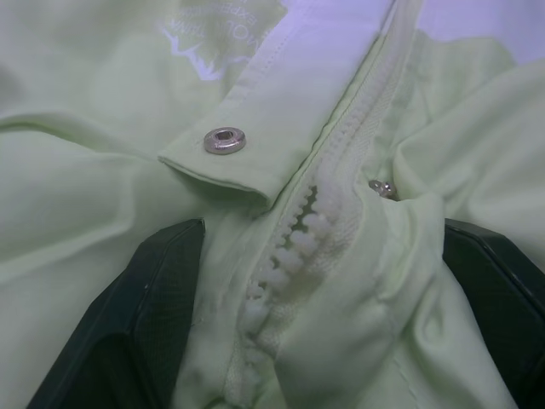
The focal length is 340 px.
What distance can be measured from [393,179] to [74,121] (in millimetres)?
98

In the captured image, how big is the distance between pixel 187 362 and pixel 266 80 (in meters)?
0.090

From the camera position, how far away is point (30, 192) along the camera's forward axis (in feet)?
0.267

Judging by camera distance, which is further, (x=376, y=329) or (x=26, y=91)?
(x=26, y=91)

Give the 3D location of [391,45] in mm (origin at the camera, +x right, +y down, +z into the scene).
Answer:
(45, -60, 125)

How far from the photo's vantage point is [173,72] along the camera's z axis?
0.125 meters

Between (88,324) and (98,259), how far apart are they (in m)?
0.028

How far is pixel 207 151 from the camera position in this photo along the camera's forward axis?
9.6cm

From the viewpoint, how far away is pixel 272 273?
7.2cm

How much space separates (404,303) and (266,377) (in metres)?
0.033

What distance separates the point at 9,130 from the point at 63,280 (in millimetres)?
51

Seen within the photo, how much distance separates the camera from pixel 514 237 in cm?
8.3

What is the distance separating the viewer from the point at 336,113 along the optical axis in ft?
0.346

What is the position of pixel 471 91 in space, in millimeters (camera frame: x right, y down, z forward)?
(68, -39, 114)

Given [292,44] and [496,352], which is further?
[292,44]

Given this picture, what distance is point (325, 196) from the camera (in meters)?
0.080

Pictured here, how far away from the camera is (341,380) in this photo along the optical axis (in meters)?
0.068

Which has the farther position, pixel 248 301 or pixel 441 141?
pixel 441 141

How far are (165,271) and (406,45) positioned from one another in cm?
11.9

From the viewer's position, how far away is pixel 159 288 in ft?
0.226

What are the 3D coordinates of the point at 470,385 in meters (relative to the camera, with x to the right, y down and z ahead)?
(0.040, 0.036, 0.067)
